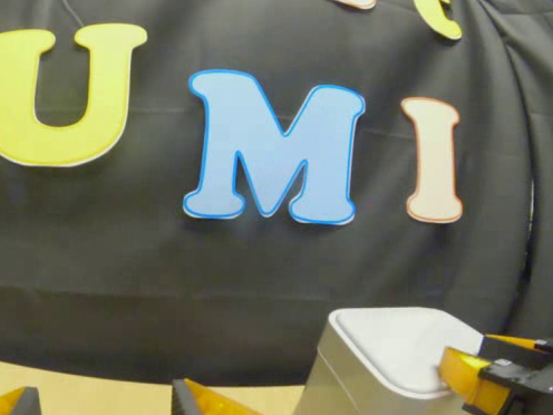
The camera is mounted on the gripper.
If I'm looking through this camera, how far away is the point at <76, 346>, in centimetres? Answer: 64.0 cm
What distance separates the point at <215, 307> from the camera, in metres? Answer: 0.745 m
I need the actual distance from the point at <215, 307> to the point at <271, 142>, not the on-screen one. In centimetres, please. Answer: 41.7 cm
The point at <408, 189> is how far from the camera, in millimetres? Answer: 914 mm
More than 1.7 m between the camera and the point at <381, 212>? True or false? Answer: false
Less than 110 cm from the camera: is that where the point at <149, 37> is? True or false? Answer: true
